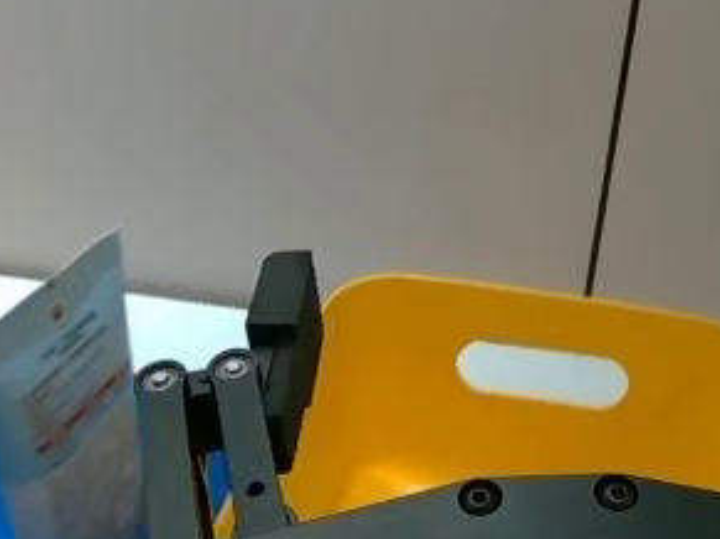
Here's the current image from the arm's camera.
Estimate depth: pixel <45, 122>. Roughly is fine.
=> Its depth is about 59 centimetres.
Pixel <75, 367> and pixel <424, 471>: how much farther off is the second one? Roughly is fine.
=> Pixel <424, 471> is farther by 14 centimetres.
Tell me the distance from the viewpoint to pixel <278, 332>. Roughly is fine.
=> Somewhere near 18 centimetres.
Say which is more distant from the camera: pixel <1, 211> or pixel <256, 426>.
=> Looks like pixel <1, 211>.
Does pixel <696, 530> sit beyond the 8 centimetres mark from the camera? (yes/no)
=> yes
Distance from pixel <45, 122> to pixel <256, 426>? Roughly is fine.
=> Roughly 47 centimetres in a straight line.
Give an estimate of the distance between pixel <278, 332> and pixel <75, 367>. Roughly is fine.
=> My estimate is 20 centimetres.
